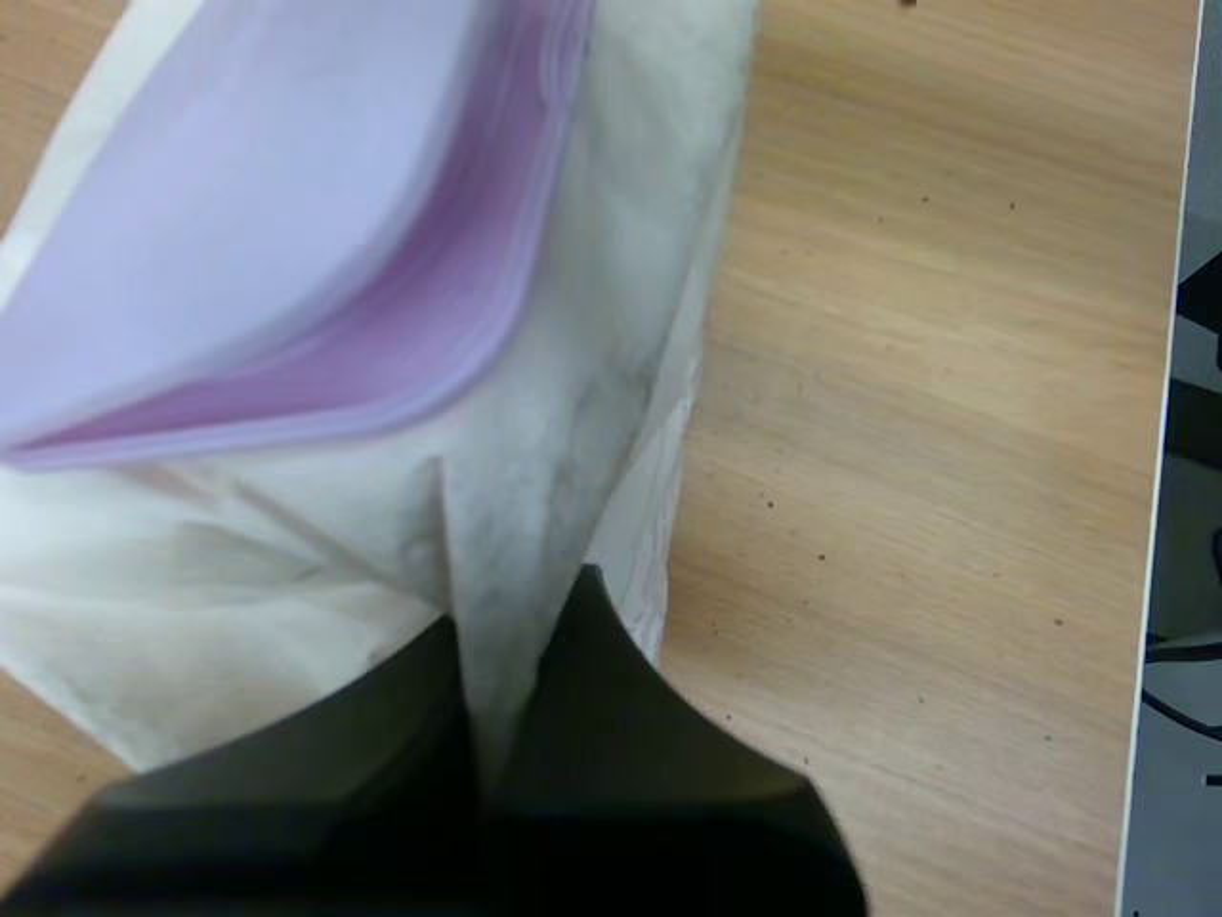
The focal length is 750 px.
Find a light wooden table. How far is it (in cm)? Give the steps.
Position in the image: (917, 480)
Endpoints: (695, 425), (1151, 467)
Span in pixels = √((1151 - 695)² + (467 - 425)²) = 458 px
True span ≈ 10.9 cm
Depth = focal length · true span / span in pixels = 750 · 10.9 / 458 = 17.8 cm
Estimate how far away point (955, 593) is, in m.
0.159
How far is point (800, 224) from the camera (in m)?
0.194
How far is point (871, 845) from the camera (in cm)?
13.8
